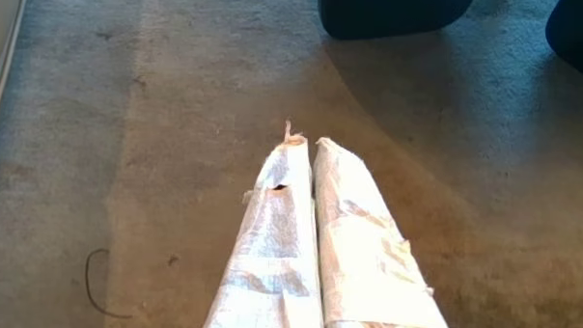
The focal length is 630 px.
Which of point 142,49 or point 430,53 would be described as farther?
point 430,53

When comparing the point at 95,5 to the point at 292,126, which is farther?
the point at 95,5

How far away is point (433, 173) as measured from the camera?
0.882 metres

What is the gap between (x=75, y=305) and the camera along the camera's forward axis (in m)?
0.715

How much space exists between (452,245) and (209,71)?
1.406 ft

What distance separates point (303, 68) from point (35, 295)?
19.87 inches

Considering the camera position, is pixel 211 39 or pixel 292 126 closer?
pixel 292 126

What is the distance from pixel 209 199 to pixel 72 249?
0.185 m

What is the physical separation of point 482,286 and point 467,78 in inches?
13.64

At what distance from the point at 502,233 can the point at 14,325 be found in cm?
62.4

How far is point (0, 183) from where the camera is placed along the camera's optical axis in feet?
2.593

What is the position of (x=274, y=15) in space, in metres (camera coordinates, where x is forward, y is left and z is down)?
(1.018, 0.030, -0.238)

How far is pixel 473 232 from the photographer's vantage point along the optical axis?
2.744 feet

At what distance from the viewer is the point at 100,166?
82.4 centimetres

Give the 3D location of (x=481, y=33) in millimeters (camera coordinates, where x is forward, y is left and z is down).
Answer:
(1049, -307, -212)

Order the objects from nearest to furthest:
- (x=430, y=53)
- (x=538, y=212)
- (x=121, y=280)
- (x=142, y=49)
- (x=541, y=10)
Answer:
(x=121, y=280) < (x=538, y=212) < (x=142, y=49) < (x=430, y=53) < (x=541, y=10)

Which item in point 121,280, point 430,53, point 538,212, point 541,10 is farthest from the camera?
point 541,10

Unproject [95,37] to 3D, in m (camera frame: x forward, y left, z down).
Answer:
(0.951, 0.304, -0.195)

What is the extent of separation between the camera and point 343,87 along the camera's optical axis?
3.119ft

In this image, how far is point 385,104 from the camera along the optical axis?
941 millimetres

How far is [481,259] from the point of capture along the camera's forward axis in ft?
2.676

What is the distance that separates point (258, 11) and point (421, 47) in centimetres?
26.7

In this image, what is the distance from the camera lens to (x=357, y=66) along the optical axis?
38.53 inches
